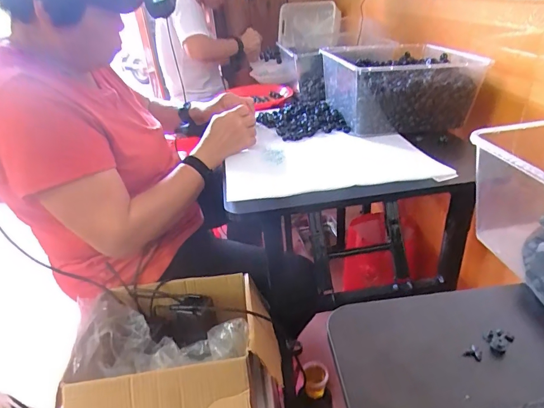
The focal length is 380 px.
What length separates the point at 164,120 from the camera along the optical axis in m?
1.01

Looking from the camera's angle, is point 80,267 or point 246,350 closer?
point 246,350

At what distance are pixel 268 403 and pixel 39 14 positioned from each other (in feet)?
2.37

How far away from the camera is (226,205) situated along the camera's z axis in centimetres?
61.0

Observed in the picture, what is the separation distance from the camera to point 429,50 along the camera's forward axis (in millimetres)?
1040

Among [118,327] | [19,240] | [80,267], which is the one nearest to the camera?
[118,327]

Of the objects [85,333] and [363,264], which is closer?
[85,333]

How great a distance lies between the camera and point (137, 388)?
0.54 meters

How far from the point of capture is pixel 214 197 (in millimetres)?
809

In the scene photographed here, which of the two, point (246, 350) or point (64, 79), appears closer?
point (246, 350)

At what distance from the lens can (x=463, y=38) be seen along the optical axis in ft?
4.31

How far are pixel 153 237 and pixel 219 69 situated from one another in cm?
121.5

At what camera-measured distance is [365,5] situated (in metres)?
1.52

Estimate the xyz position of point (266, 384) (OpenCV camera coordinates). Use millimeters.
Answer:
(-8, 281, 595)

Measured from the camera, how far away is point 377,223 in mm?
1481

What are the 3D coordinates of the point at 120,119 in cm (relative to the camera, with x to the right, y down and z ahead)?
(-30.1, -16.9, 76.2)

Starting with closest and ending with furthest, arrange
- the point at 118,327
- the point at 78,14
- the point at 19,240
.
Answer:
1. the point at 78,14
2. the point at 118,327
3. the point at 19,240

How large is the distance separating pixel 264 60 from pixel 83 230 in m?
1.49

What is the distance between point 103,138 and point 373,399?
575mm

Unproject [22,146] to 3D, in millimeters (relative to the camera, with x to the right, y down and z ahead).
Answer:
(-469, -108, 720)

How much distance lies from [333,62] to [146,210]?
64.0 centimetres

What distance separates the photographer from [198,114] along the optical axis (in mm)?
1021

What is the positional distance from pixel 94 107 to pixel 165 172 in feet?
0.59
